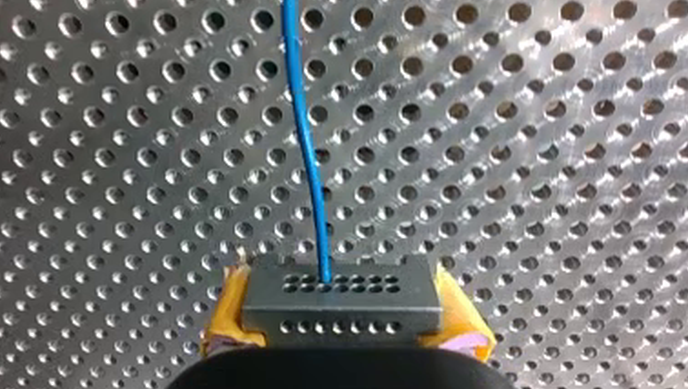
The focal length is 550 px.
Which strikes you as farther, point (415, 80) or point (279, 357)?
point (415, 80)

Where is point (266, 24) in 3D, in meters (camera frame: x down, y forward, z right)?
(-0.070, 0.227, -0.032)

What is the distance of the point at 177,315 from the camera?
11.77 inches

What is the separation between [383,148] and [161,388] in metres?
0.20

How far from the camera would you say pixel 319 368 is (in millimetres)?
79

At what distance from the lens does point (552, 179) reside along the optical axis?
9.85 inches

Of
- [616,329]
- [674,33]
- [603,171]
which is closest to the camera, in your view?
[674,33]

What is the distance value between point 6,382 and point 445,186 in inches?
11.48

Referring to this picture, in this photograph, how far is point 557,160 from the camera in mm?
246

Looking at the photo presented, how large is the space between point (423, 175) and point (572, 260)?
91 millimetres

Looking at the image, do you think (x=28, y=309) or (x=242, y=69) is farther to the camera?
(x=28, y=309)

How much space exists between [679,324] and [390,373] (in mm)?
274

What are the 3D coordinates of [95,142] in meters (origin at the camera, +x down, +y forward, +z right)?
(-0.024, 0.251, -0.114)

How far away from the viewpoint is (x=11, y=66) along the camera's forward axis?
236 millimetres

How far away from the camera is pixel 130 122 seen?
245 mm

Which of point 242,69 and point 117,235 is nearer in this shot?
point 242,69

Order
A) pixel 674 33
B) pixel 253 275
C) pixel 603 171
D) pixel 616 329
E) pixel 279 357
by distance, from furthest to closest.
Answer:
pixel 616 329
pixel 603 171
pixel 674 33
pixel 253 275
pixel 279 357

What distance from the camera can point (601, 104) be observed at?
0.24 metres

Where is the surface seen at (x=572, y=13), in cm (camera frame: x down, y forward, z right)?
(-7.0, 21.9, 8.9)

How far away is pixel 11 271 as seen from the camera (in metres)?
0.29

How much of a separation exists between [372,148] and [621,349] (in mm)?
180

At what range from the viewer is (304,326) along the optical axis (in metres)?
0.11

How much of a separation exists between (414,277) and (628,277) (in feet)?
0.68
